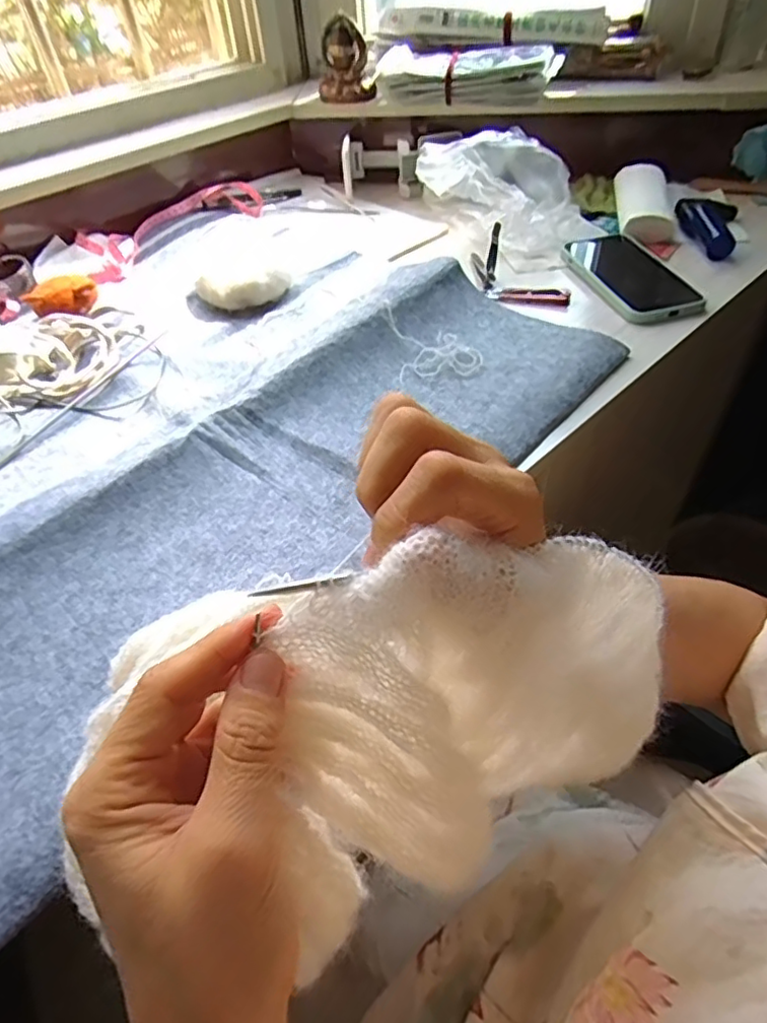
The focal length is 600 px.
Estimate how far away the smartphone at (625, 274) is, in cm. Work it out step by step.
Edges: (563, 249), (704, 310)
Real size across the view ≈ 15.7 cm
Apparent size = sqrt((704 - 563)^2 + (310 - 249)^2) = 154 px
Depth = focal length * real size / apparent size = 600 * 15.7 / 154 = 61.2 cm
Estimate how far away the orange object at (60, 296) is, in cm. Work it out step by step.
Edges: (22, 298), (98, 293)
Real size across the view ≈ 7.6 cm
Apparent size = sqrt((98 - 22)^2 + (298 - 293)^2) = 76 px
Depth = focal length * real size / apparent size = 600 * 7.6 / 76 = 60.0 cm
